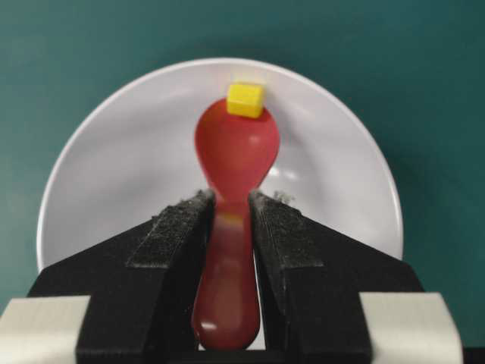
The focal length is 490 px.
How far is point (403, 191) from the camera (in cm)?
27.3
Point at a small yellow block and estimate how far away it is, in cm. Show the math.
Location: (245, 96)
Edges: (243, 115), (246, 84)
Span in the image = sqrt((246 - 243)^2 + (115 - 84)^2) = 31 px
Physical span: about 1.2 cm
Depth = focal length * physical span / span in the image = 490 * 1.2 / 31 = 19.0 cm
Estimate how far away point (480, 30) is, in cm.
29.2
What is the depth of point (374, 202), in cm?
20.8
